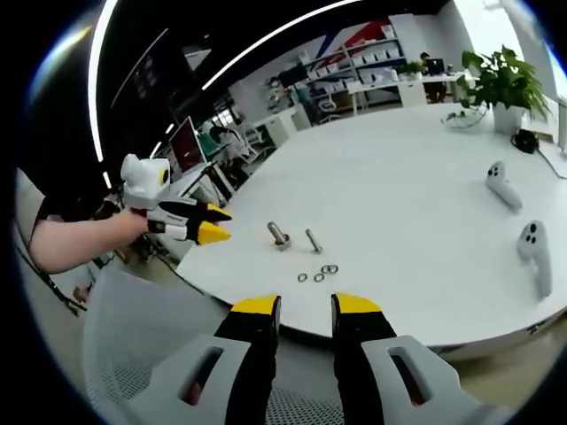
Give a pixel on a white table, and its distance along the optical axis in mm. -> [416, 178], 390 millimetres
